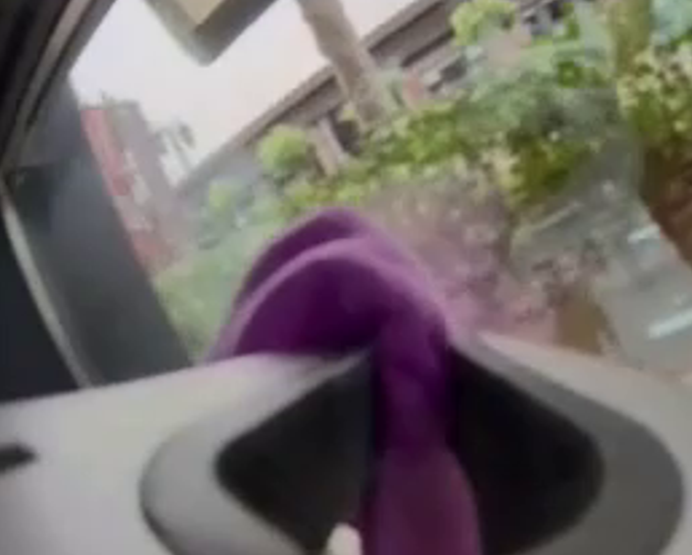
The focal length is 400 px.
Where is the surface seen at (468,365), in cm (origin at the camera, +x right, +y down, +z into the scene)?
(3.0, 2.3, 10.3)

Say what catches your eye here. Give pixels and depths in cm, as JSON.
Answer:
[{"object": "cloth", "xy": [409, 365], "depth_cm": 11.1}]

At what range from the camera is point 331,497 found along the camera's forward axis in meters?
0.104

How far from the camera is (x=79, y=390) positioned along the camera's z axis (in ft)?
1.234

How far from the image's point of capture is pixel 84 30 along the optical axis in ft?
0.654

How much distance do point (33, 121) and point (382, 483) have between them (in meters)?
0.345

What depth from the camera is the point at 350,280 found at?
0.365 feet

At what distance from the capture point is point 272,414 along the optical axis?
0.080m

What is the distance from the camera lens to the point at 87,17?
19.0 cm

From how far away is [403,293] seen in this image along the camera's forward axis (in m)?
0.109

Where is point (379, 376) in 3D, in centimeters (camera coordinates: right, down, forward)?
(0.9, 2.7, 11.3)

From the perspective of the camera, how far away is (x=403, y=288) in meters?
0.109
